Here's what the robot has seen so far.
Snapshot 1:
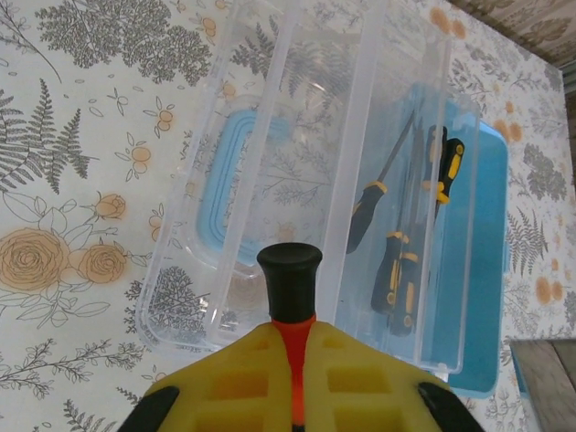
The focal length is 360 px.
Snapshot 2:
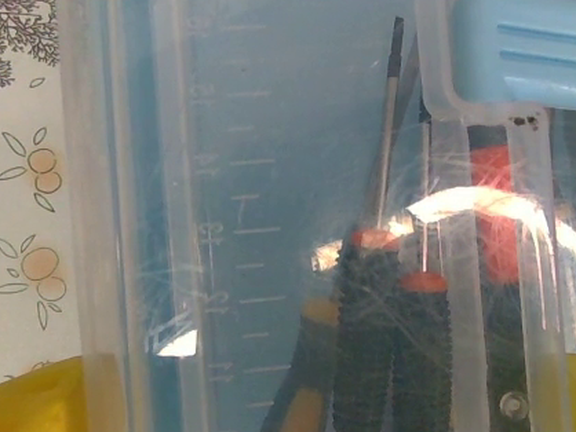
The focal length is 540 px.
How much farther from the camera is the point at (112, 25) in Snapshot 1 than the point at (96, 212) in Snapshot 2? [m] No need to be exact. 0.07 m
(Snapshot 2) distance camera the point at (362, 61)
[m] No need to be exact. about 0.20 m
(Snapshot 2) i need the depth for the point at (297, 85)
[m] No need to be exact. about 0.20 m
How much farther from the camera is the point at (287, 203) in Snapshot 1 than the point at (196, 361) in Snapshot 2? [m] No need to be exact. 0.13 m
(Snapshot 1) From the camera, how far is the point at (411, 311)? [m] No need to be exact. about 0.25 m
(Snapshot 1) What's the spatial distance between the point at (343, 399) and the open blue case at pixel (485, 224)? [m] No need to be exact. about 0.37 m
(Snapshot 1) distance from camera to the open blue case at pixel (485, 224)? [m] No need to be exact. about 0.37 m
